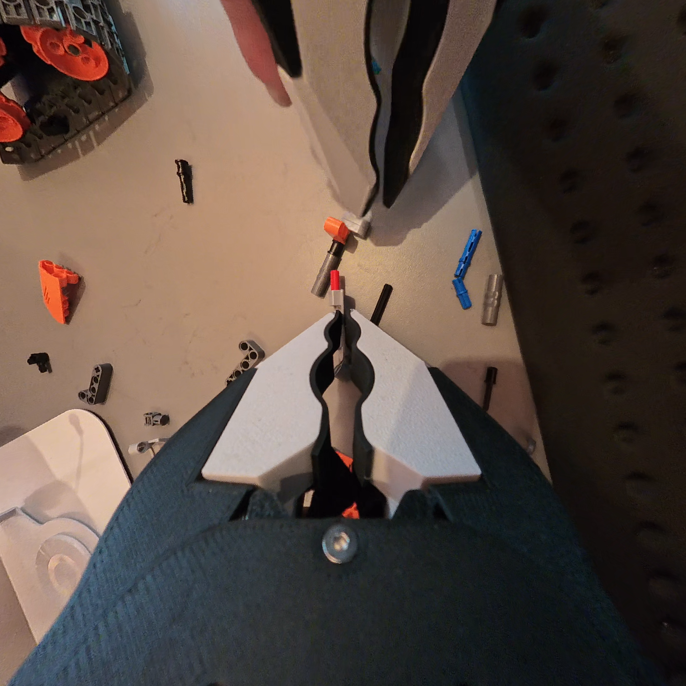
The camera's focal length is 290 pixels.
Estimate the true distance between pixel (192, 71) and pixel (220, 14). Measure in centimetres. 3.4 cm or so.
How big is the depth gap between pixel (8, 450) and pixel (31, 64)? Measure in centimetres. About 3.6 cm.
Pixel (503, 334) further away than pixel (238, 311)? no
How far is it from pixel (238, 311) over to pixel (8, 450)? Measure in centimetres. 24.0 cm
